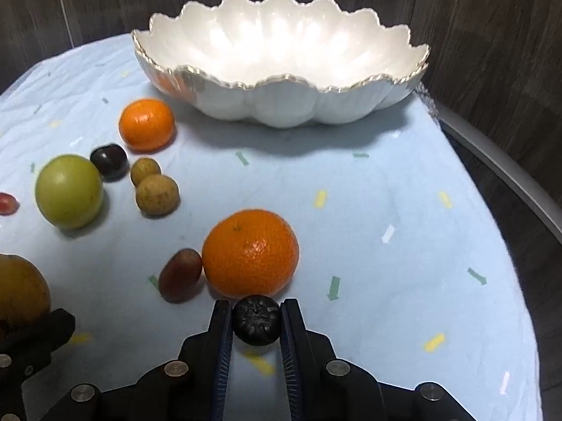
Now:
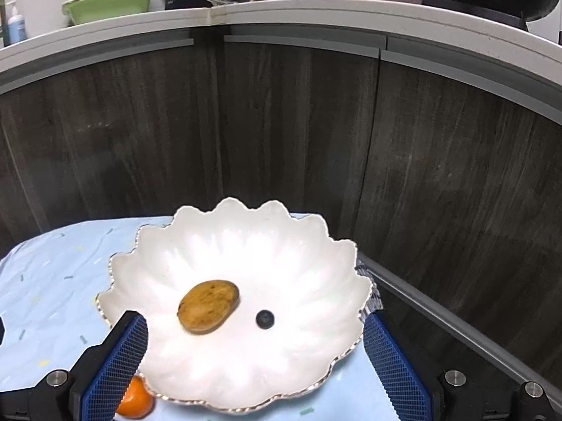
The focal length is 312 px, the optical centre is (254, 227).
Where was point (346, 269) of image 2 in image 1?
[399, 46]
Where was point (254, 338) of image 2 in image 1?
hidden
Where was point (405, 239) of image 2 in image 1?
[456, 62]
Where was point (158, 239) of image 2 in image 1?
[203, 16]
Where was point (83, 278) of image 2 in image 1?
[117, 63]
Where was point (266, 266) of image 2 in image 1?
[314, 51]
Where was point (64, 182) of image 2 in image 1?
[107, 5]
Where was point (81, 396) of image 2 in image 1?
on the gripper
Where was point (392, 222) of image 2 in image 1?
[442, 45]
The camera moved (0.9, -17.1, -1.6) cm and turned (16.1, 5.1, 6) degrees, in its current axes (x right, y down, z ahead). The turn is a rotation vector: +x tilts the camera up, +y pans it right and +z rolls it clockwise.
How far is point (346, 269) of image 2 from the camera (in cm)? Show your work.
Same point in image 1: (399, 46)
Lens distortion: too large to triangulate
Depth by eye ≈ 33.7 cm
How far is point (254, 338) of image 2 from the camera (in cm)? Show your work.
Same point in image 1: hidden, so can't triangulate
Depth by eye ≈ 31.9 cm
